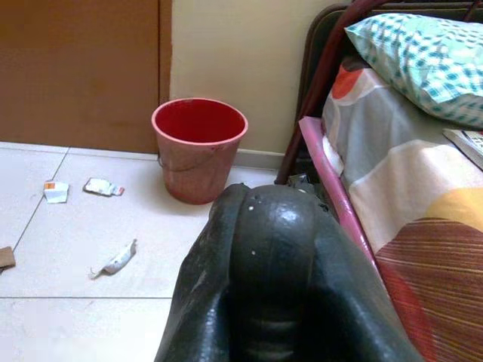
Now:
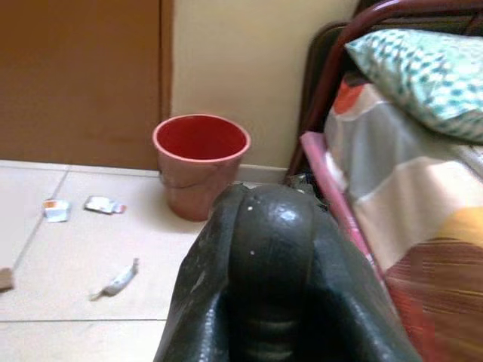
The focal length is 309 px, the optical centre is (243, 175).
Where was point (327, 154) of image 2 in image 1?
[324, 138]
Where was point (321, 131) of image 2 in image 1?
[319, 115]
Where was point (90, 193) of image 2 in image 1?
[89, 175]
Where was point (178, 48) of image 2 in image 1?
[177, 30]
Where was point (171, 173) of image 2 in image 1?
[169, 156]
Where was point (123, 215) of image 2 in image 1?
[122, 197]
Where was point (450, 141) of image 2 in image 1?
[444, 125]
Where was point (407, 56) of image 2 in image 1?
[406, 41]
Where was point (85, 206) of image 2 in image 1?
[84, 188]
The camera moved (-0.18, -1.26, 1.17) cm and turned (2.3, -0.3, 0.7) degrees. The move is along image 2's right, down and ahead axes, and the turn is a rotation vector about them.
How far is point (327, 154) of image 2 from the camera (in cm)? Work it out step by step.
In image 1: (324, 138)
Lens distortion: small
Without the rotation = (324, 138) rotated by (-2.3, 0.3, -0.7) degrees = (325, 149)
Parallax in y = 149 - 154 = -5 px, too small to triangulate
Estimated depth ≈ 88.1 cm
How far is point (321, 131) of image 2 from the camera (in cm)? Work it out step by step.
In image 1: (319, 115)
Lens distortion: small
Without the rotation = (319, 115) rotated by (-2.3, 0.3, -0.7) degrees = (320, 127)
Parallax in y = 127 - 131 = -4 px, too small to triangulate
Estimated depth ≈ 98.7 cm
